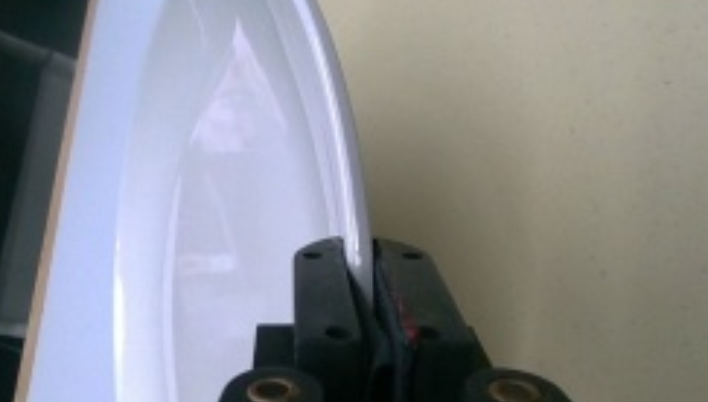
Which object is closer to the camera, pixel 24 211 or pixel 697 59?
pixel 697 59

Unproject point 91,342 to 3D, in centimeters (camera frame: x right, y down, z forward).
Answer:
(-16.2, 8.7, 37.1)

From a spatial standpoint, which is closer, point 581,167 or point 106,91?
point 581,167

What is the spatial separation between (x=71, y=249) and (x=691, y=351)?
39.9cm

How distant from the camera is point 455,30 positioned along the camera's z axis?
224mm

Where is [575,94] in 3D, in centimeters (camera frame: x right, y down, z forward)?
(6.1, -2.9, 18.6)

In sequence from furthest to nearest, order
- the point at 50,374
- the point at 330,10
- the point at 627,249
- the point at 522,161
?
the point at 50,374 → the point at 330,10 → the point at 522,161 → the point at 627,249

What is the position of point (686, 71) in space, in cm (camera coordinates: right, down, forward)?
(8.1, -3.1, 16.7)

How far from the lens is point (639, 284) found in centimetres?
15.8

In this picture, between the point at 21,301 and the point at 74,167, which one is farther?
the point at 21,301

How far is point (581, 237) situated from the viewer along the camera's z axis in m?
0.17

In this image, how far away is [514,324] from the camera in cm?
17.8

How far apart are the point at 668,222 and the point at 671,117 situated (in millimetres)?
27

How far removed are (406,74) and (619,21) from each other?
7.4 centimetres

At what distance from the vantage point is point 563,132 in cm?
18.5

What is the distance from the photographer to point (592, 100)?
182 mm

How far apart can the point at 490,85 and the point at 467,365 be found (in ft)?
0.47

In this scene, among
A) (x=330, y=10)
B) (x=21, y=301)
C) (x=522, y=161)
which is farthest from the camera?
(x=21, y=301)

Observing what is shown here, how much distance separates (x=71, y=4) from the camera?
67.75 inches

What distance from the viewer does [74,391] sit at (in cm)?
37.2

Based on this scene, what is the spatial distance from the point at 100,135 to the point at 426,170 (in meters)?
0.31

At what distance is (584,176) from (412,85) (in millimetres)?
77

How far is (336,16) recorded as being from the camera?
276 millimetres
